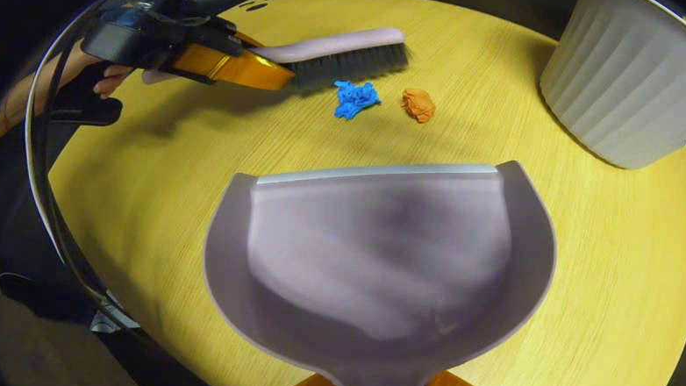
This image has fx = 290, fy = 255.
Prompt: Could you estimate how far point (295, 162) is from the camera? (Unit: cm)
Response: 25.5 cm

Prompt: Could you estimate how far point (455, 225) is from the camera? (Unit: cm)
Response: 17.1 cm

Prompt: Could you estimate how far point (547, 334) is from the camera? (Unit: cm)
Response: 15.0 cm

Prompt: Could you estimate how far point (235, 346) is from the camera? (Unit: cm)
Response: 18.5 cm

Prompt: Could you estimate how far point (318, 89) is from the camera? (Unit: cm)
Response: 29.8 cm

